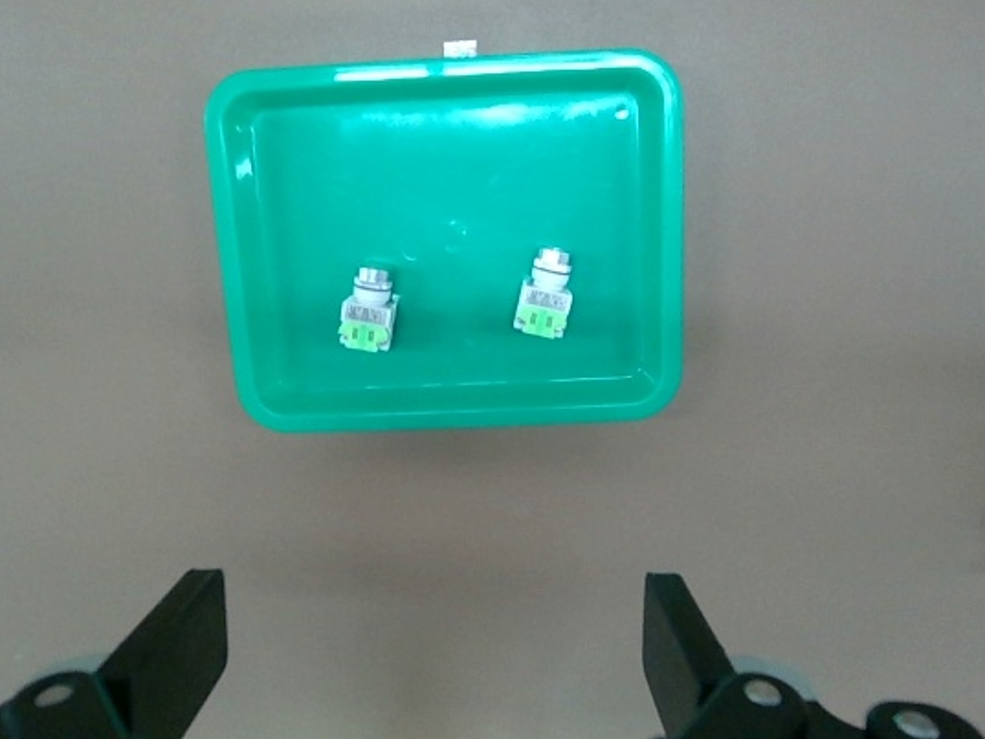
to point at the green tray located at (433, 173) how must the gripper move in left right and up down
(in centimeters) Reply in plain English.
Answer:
Move 2.6 centimetres left and 13.8 centimetres up to align with the green tray.
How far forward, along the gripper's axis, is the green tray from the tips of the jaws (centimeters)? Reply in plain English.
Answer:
Roughly 37.3 centimetres ahead of the tips.
